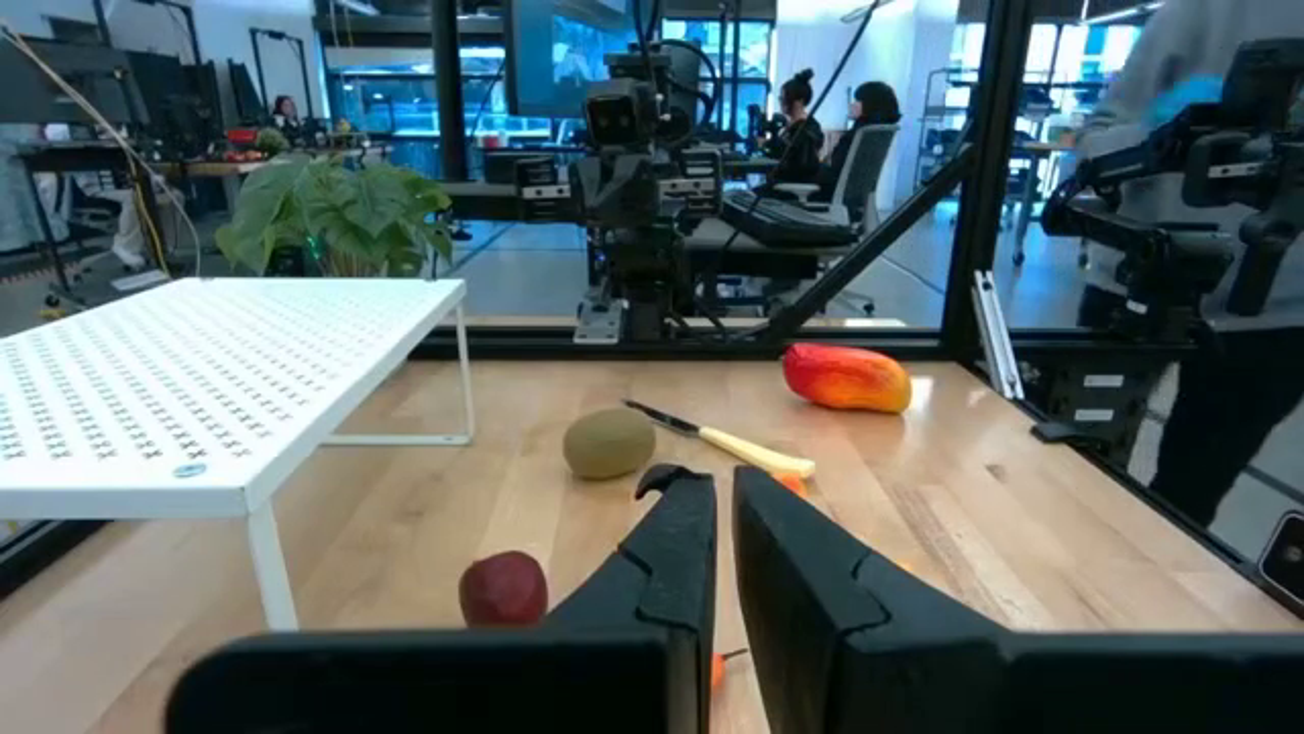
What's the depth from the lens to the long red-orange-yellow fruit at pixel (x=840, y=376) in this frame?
61.1 cm
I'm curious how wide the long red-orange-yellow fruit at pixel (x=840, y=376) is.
5.5 cm
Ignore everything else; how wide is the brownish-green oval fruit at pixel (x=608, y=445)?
4.9 cm
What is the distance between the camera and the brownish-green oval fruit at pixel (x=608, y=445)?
49.0 cm
